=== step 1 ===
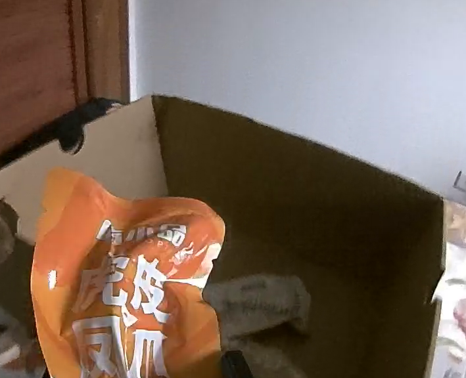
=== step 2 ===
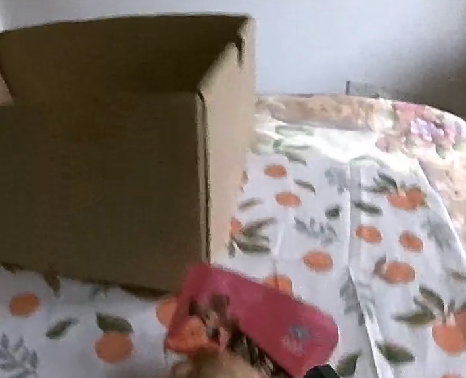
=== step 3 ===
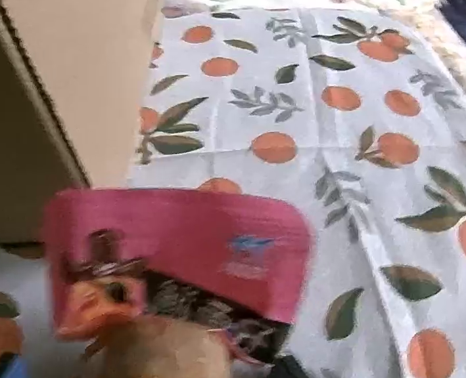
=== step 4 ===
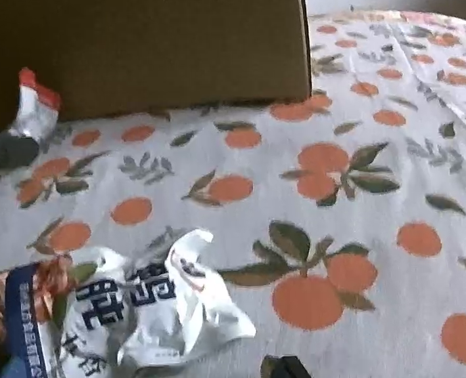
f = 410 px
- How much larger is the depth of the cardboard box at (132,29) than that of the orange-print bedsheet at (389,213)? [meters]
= 0.06
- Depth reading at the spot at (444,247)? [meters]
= 0.15
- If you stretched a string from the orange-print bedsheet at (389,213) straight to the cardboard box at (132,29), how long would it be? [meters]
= 0.18
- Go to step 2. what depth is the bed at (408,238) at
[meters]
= 0.29
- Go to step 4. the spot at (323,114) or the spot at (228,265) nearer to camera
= spot at (228,265)
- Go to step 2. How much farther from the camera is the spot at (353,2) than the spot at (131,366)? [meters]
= 1.47
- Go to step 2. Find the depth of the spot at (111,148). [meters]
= 0.18
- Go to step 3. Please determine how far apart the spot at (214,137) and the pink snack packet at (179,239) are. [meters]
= 0.10
